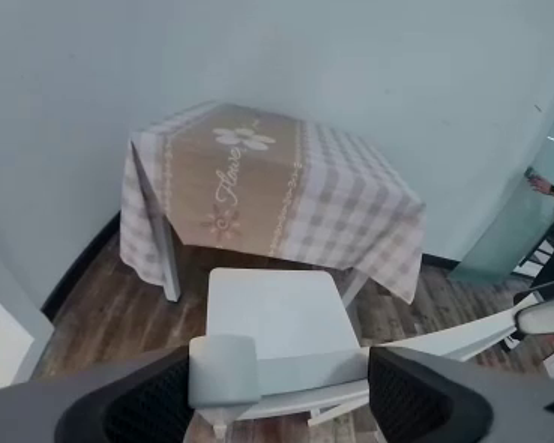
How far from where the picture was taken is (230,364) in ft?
0.28

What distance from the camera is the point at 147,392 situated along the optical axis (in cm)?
5.9

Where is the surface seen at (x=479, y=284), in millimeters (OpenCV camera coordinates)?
(1811, 535, 1558)

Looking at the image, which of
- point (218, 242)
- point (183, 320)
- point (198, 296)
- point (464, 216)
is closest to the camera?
point (218, 242)

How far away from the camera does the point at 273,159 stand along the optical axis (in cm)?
52.6

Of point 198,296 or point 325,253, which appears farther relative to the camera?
point 198,296

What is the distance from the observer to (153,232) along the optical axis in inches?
25.84

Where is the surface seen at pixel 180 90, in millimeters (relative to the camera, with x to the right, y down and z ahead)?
(-469, -644, 999)

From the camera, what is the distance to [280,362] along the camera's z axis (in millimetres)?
93

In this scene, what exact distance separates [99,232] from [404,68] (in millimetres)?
1722

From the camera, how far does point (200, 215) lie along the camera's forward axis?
1.980 feet

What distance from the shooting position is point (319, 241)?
63.9 centimetres

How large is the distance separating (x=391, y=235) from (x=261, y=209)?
1.274ft

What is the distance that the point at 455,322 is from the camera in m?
1.18

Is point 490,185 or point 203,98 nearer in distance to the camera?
point 203,98

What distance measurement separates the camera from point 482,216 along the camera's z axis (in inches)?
52.20

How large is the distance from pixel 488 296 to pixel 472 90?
1.67 meters

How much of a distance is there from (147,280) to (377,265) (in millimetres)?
773

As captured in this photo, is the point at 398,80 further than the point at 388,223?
Yes

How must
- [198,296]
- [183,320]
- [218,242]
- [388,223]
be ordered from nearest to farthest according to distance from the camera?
[388,223] < [218,242] < [183,320] < [198,296]

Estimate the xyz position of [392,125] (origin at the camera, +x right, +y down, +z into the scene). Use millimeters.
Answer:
(589, -505, 1054)

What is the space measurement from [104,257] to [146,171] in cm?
81.2

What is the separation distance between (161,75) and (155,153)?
2.456ft
